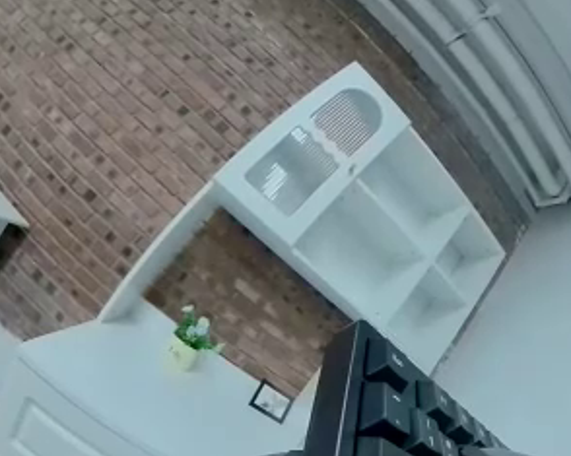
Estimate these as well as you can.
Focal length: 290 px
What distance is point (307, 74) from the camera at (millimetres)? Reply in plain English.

Seen from the camera, point (307, 74) lies at a depth of 1367 mm.

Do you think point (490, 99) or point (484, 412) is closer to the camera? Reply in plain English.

For point (490, 99) versus point (484, 412), closer to the camera is point (484, 412).

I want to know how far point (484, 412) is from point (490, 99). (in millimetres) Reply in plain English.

A string stretched from point (484, 412) to point (490, 99) would measure 1530 mm.

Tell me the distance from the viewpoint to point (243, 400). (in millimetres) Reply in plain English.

The z-distance from the camera to point (243, 400) is 988 mm.

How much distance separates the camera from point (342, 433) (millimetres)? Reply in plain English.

The z-distance from the camera to point (342, 433) is 87 mm.

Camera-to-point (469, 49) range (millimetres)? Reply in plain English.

From where the picture was taken, point (469, 49) is about 1195 mm away.

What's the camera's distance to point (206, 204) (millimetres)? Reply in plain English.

The range from the camera to point (206, 204) is 1019 mm.

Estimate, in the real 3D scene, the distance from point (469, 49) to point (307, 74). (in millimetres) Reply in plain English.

Measured in 3D, the distance from point (469, 49) to point (307, 74) is 774 mm.

